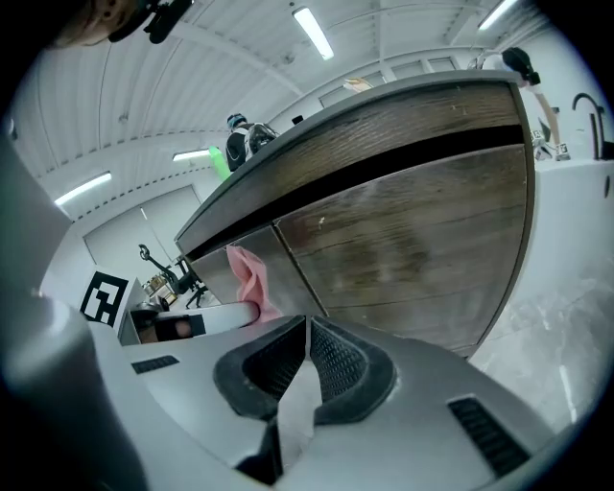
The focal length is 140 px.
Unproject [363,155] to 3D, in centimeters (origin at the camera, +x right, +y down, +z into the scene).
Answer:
(5.7, -9.3, 13.2)

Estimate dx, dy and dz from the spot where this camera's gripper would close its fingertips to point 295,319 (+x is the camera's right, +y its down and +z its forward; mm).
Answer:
(-2, 1, -7)

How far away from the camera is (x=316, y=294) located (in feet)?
0.877

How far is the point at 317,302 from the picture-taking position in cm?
27.9

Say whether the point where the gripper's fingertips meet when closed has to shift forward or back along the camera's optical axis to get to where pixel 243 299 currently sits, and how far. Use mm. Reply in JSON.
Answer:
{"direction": "forward", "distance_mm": 52}

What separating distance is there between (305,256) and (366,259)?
0.305 feet

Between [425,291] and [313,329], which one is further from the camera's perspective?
[425,291]

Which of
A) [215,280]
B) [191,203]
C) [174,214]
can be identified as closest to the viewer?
[215,280]

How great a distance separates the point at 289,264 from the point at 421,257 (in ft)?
0.664

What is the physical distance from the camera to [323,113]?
119 millimetres

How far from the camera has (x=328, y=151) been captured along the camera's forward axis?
0.463ft

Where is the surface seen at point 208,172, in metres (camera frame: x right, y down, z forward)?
(-3.421, -2.533, 4.132)

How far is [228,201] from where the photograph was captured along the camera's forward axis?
217 mm

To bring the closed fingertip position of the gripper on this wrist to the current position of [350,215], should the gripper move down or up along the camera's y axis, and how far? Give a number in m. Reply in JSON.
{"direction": "up", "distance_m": 0.091}

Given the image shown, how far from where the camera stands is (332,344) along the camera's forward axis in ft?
0.259

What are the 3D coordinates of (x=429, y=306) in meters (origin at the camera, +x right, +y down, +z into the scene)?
(0.208, 0.104, 0.197)

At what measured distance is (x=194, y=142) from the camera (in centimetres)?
226.5

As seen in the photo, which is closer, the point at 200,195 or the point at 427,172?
the point at 427,172

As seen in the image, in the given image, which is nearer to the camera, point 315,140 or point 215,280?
point 315,140

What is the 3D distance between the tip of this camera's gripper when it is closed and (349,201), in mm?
134

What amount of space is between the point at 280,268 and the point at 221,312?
0.143 m

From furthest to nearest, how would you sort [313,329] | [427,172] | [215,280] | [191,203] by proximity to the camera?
[191,203]
[215,280]
[427,172]
[313,329]

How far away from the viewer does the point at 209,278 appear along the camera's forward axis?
38.3 cm

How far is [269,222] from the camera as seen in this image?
219 millimetres

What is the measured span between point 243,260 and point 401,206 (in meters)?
0.198

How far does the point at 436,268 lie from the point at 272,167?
0.259 metres

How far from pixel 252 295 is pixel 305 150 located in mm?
176
